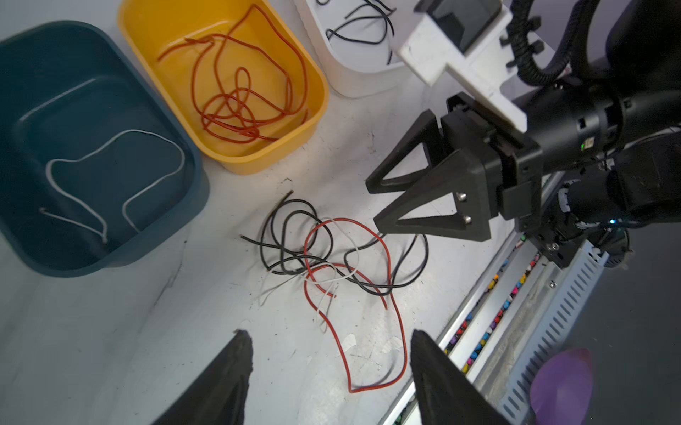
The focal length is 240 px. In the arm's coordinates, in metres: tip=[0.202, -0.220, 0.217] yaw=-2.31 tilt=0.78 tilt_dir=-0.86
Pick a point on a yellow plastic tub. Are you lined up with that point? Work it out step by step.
Yellow plastic tub: at (157, 24)
Going straight down, the gripper lands at: (312, 309)
Gap right in the image: about -0.208 m
Gap up in the image: about 0.326 m
Image right, in the arm's axes = (cos(yaw), sin(yaw)) = (cos(-2.31), sin(-2.31)) = (-0.674, -0.739)
Image up, in the arm's axes = (-sin(yaw), cos(yaw)) = (0.739, -0.674)
Move = gap right * image right + gap up * image up = -0.208 * (-0.674, -0.739) + 0.326 * (0.739, -0.674) = (0.381, -0.066) m
Target = tip + move = (0.202, -0.220) + (0.381, -0.066) = (0.583, -0.286) m
Distance to move = sqrt(0.381^2 + (-0.066)^2) = 0.387 m
Lined up (within 0.02 m)? 0.387 >= 0.02, so no
